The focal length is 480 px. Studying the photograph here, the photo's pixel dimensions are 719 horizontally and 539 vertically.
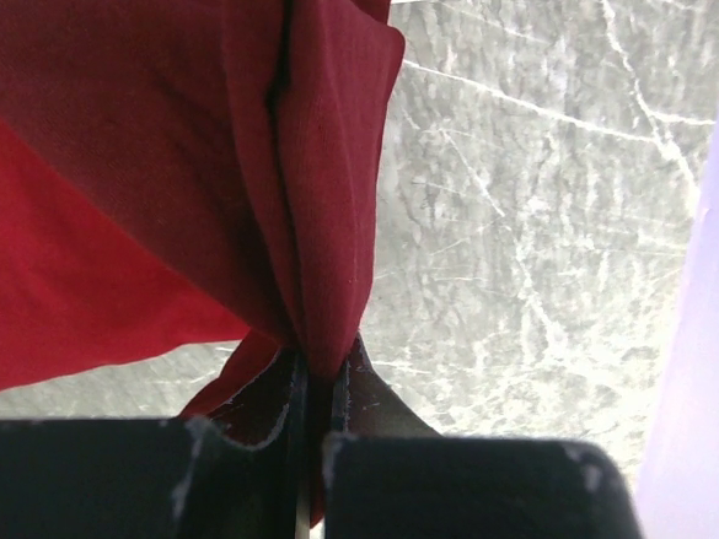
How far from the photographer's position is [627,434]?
1.854 feet

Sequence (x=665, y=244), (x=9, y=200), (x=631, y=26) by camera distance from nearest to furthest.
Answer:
(x=9, y=200) < (x=631, y=26) < (x=665, y=244)

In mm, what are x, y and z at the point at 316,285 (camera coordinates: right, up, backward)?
(-11, -4, -118)

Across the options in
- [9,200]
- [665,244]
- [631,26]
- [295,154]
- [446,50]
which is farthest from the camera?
[665,244]

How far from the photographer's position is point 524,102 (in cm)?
35.8

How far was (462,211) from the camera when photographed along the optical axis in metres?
0.377

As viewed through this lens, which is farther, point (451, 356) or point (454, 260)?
point (451, 356)

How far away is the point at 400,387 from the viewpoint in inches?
16.75

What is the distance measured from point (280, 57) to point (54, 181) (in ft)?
0.682

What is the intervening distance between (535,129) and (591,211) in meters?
0.100

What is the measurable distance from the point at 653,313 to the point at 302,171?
1.645ft

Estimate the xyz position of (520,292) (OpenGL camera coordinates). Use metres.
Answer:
(0.143, -0.021, -0.428)

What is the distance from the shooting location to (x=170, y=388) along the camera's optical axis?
0.355 m

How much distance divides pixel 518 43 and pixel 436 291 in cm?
19.2

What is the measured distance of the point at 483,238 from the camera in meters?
0.393

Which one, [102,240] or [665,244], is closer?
[102,240]

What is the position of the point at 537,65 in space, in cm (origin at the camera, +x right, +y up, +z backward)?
(12.9, 14.7, -35.1)

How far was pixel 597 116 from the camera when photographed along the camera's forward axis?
1.257 ft

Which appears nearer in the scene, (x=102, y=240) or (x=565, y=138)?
(x=102, y=240)

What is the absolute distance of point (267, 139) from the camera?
0.115m

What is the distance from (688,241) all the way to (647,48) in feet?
0.656

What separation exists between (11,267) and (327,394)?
0.841ft

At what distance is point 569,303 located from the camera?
17.83 inches
